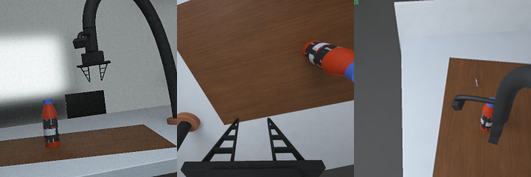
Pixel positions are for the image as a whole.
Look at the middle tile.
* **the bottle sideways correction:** right by 13.7 cm
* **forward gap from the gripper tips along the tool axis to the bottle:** 7.1 cm
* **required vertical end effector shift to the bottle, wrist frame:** up by 5.4 cm
